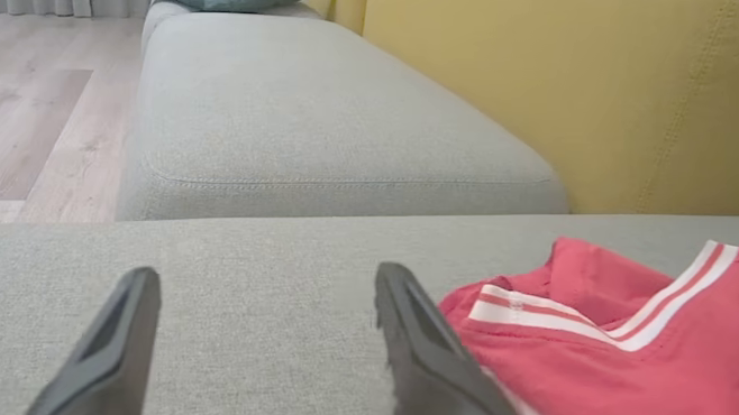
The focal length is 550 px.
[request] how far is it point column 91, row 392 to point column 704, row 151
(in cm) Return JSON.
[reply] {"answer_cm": 76.7}
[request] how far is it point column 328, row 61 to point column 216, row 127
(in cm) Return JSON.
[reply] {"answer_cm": 42.8}
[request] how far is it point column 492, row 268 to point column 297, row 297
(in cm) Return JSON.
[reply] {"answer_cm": 15.1}
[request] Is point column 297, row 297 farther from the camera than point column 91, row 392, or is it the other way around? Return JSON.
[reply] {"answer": "point column 297, row 297"}
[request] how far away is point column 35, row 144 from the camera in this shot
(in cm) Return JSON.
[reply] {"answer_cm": 140.6}
